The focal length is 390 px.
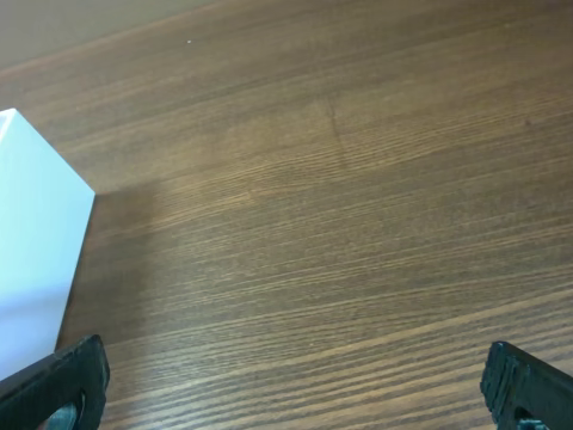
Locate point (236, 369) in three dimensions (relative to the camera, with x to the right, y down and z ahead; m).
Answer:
(-0.027, 0.086, 0.217)

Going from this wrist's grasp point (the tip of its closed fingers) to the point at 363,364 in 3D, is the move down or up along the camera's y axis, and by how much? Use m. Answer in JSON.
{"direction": "down", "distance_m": 0.044}

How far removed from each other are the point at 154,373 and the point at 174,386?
1.7 centimetres

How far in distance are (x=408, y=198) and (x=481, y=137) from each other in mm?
77

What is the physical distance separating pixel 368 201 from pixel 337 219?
2.5 cm

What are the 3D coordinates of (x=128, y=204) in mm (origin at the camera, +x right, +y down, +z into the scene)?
(-129, -8, 321)

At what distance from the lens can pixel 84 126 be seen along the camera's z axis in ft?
1.355

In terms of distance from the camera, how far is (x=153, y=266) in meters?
0.276

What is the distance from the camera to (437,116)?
30.1cm

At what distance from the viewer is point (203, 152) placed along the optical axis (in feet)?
1.118

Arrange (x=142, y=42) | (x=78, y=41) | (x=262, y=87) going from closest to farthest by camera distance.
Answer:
(x=262, y=87)
(x=142, y=42)
(x=78, y=41)

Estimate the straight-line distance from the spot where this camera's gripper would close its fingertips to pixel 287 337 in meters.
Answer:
0.131

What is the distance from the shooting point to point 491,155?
26.4cm

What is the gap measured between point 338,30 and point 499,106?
7.89 inches

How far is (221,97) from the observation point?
0.386 meters

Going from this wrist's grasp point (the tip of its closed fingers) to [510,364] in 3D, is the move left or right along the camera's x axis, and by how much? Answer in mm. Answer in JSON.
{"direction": "right", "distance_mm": 45}

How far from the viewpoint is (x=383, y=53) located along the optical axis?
1.214 ft

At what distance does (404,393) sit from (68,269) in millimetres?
236

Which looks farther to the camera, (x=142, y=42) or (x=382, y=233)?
(x=142, y=42)

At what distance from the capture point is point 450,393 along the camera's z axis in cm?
18.4

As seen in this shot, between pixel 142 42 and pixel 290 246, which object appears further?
pixel 142 42

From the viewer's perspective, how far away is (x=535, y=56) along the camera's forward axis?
1.041 feet

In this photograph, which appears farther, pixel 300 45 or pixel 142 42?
pixel 142 42

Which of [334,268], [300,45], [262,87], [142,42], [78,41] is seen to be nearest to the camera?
[334,268]

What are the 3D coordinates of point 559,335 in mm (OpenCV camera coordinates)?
(137, 60, 187)

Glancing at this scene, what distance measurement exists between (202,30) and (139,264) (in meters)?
0.338

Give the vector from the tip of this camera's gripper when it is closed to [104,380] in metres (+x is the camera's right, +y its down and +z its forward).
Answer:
(-0.048, 0.006, 0.001)
